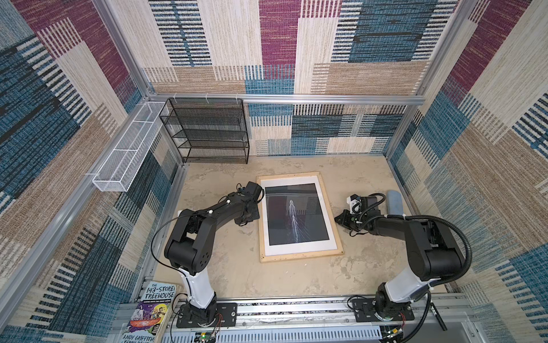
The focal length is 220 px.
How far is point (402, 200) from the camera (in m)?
1.027
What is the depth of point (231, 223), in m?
0.978
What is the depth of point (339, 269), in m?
0.849
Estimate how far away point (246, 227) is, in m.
0.964
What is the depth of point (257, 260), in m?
0.858
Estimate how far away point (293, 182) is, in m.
1.109
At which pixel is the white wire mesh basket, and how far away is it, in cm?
(119, 173), 71.5 cm
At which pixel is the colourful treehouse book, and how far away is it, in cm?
(156, 301), 75.9 cm
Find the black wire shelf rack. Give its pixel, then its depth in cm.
(204, 130), 112.8 cm
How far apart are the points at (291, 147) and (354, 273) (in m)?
0.708
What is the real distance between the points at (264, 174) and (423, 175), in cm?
75.6
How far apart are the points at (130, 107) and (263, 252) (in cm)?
78.0
